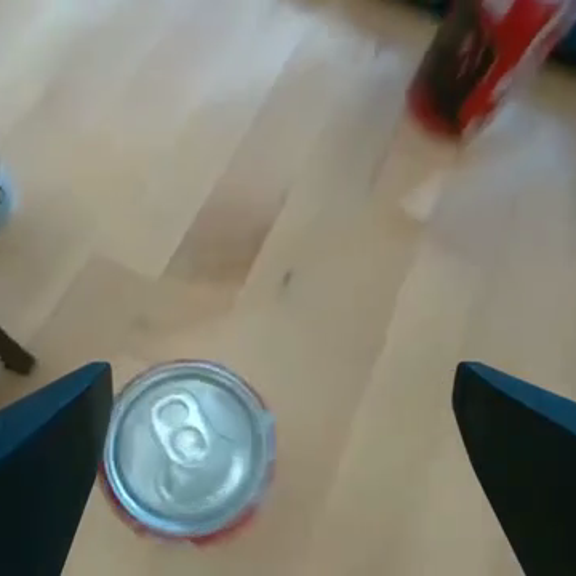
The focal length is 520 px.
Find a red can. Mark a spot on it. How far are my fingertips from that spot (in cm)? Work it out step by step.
Where the fingertips would meet: pixel (278, 384), depth ≈ 11.0 cm
Red can: pixel (186, 444), depth ≈ 16.9 cm
Ahead = object depth - fingertip depth = 16.9 - 11.0 = 5.9 cm
Right of the fingertips ≈ -2.4 cm
Down from the fingertips ≈ 3.0 cm
Total distance = sqrt(ahead^2 + right^2 + down^2) = sqrt(5.9^2 + (-2.4)^2 + 3.0^2) = 7.0 cm
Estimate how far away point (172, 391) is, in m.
0.176
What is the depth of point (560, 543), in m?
0.076
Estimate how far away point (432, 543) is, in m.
0.279
